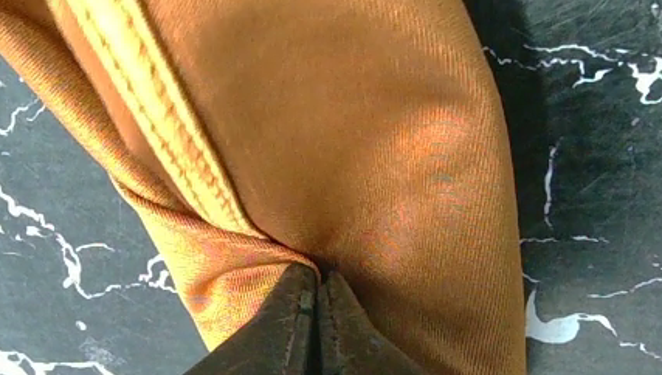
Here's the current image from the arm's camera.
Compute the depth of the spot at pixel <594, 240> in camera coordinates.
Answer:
Roughly 0.130 meters
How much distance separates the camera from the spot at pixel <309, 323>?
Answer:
Roughly 0.109 meters
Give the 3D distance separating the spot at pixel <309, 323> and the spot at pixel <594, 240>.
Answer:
Roughly 0.060 meters
